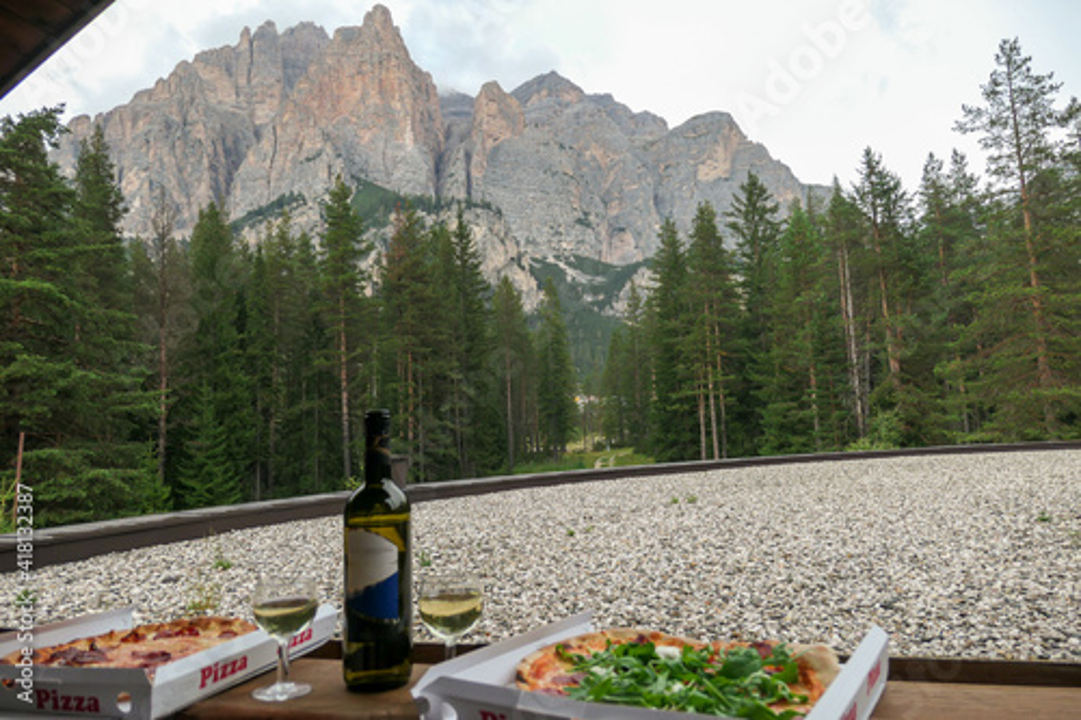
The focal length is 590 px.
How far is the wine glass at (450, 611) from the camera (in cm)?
121.5
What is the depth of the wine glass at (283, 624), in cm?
114.6
